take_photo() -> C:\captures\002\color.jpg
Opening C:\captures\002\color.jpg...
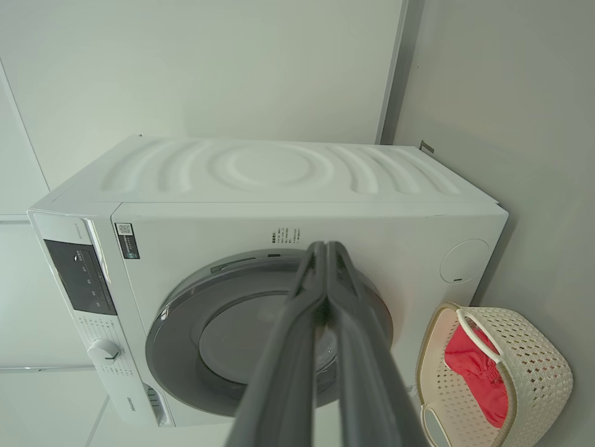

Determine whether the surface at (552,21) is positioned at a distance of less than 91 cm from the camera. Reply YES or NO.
YES.

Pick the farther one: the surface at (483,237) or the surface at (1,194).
The surface at (1,194).

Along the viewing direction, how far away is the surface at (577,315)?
About 38.7 cm.

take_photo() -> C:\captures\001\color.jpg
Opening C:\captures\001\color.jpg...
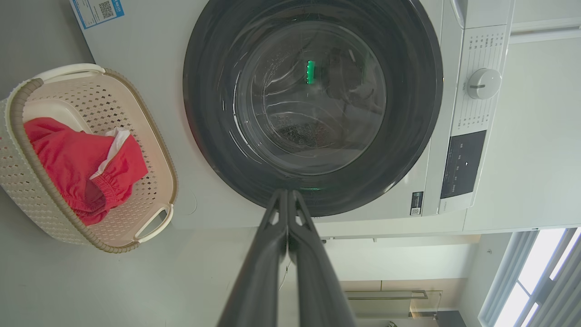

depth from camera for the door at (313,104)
About 44.4 cm.

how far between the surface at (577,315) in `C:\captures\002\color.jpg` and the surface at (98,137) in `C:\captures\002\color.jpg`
About 120.0 cm.

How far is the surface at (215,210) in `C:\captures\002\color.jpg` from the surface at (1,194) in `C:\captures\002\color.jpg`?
About 95.6 cm.

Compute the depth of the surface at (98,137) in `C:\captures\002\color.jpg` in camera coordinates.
About 94.9 cm.

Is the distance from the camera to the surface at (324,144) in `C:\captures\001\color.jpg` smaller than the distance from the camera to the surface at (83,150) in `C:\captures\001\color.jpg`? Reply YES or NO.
NO.

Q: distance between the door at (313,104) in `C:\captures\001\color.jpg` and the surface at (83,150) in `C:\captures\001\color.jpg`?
About 38.7 cm.

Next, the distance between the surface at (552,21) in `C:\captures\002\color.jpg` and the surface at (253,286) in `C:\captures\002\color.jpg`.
About 64.6 cm.

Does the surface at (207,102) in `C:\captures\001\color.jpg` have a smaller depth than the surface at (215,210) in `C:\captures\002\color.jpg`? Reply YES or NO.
YES.

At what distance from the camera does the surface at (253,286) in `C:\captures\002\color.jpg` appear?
About 49.4 cm.

